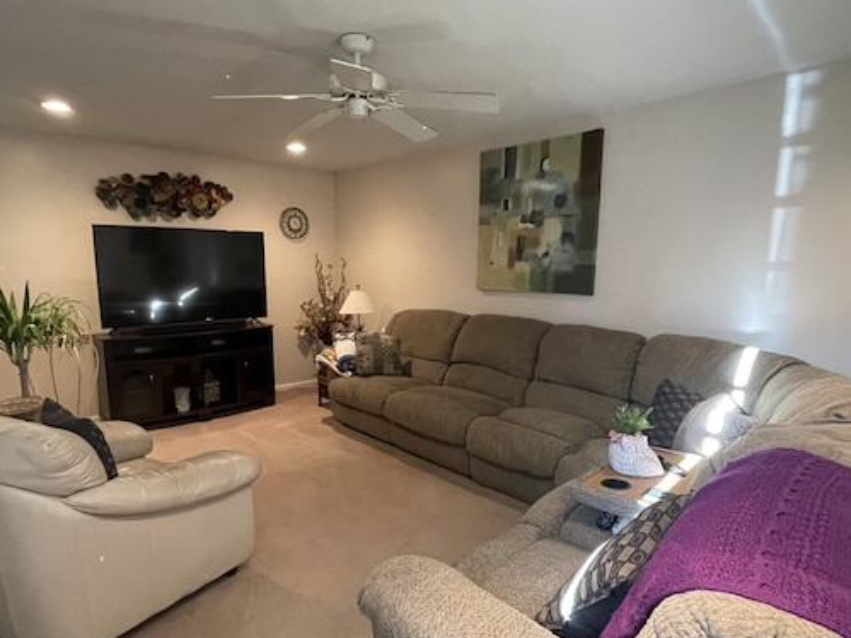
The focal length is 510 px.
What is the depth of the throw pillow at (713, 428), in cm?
220.5
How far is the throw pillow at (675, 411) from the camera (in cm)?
261.5
